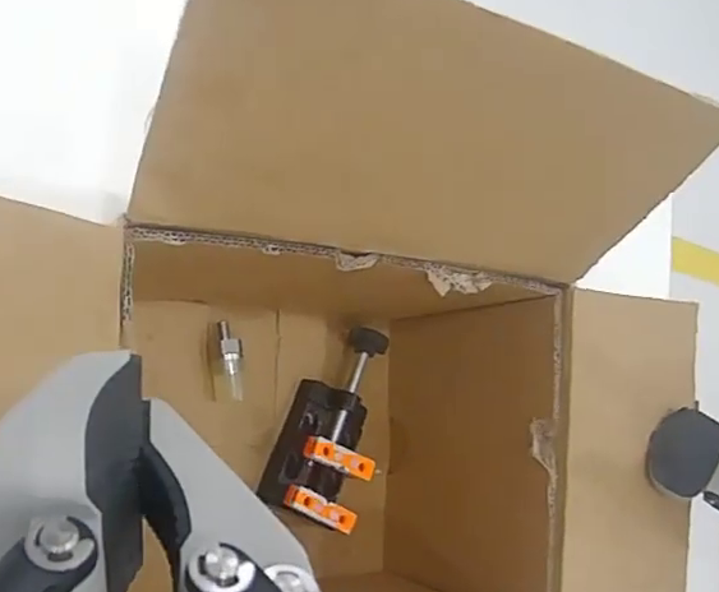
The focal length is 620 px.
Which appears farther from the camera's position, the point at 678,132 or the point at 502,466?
the point at 502,466

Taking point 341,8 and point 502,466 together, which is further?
point 502,466

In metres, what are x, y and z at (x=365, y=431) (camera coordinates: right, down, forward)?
(0.008, 0.114, 0.539)

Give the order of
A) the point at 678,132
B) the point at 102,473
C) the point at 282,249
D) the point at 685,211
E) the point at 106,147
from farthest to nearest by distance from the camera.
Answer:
1. the point at 685,211
2. the point at 106,147
3. the point at 678,132
4. the point at 282,249
5. the point at 102,473

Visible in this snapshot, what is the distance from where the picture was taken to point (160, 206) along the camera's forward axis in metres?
0.266

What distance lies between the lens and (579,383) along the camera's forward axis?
449 mm

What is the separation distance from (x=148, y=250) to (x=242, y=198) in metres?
0.053

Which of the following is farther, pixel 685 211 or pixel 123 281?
pixel 685 211

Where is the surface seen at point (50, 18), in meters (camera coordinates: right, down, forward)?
(-0.206, -0.195, 0.411)

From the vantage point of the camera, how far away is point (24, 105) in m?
0.392

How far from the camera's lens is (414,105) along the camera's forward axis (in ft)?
0.944

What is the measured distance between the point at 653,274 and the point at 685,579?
1.389 ft

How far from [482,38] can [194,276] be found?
0.597 feet

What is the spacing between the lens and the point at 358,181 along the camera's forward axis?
0.307 meters

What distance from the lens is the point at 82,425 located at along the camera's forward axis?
98mm

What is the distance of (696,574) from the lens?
2162 millimetres

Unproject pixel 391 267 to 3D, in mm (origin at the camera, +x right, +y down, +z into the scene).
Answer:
(16, -15, 370)

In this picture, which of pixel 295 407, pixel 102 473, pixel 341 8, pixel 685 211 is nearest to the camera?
pixel 102 473

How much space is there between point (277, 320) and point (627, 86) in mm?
264

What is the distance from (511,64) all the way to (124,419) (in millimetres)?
238

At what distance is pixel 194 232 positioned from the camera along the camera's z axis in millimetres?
286

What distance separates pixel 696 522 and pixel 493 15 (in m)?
2.298

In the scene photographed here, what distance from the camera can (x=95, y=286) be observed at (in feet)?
0.808
